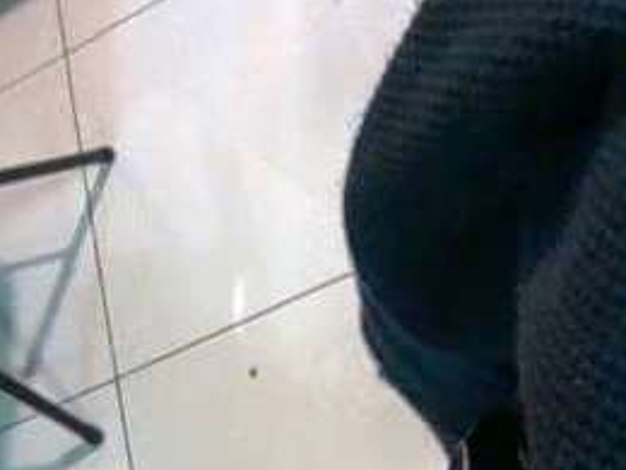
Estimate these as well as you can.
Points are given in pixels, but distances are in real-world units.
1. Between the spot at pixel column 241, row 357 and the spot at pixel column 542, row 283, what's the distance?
about 110.5 cm
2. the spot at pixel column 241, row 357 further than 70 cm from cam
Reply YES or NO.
YES
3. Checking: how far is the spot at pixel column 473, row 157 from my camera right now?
about 6.9 cm
